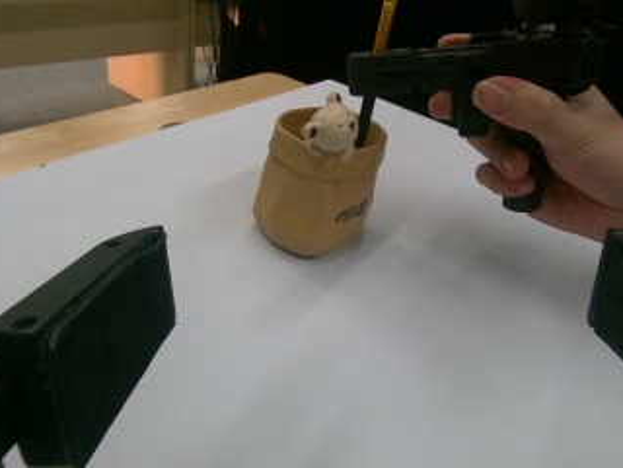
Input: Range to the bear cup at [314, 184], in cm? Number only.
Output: 25.3
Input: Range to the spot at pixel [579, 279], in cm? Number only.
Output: 31.0
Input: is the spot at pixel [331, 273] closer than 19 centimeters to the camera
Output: no
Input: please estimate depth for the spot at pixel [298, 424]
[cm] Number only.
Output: 19.2
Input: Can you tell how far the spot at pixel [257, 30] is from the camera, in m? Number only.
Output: 1.441
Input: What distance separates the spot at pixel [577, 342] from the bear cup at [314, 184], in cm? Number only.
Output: 19.4
